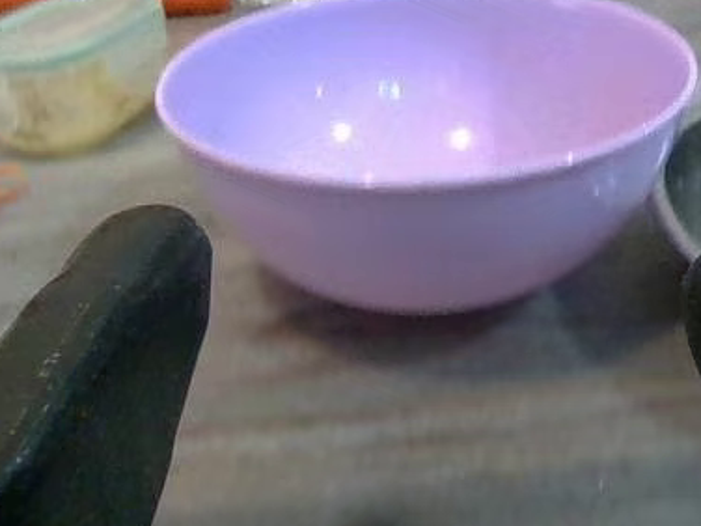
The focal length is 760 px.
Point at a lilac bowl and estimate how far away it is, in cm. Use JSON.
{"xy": [414, 146], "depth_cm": 25.3}
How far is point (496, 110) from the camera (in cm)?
25.5
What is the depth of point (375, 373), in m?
0.192
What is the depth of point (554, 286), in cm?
21.5
